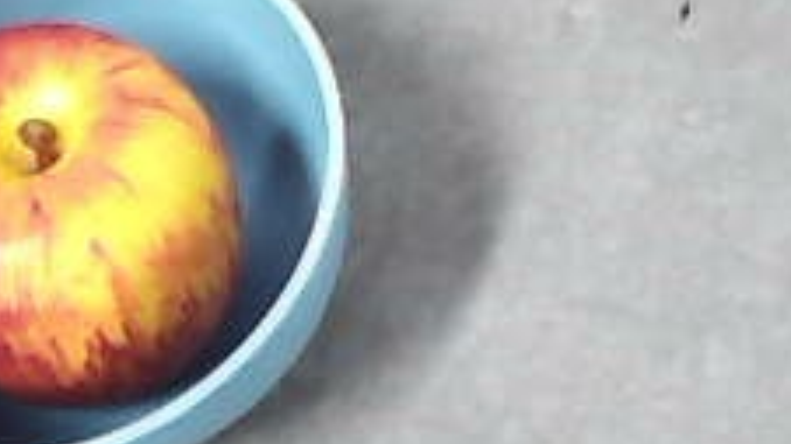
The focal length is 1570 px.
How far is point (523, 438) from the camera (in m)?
0.331
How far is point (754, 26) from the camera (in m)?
0.357
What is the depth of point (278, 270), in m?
0.349
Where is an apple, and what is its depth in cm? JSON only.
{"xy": [50, 201], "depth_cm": 29.4}
